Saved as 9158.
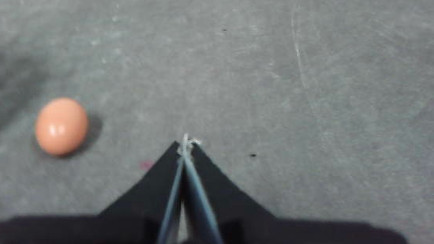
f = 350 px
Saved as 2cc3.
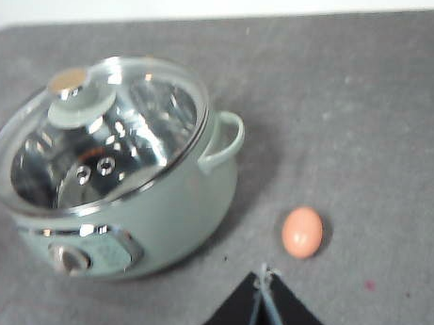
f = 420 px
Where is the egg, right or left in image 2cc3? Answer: right
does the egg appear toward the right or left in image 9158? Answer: left
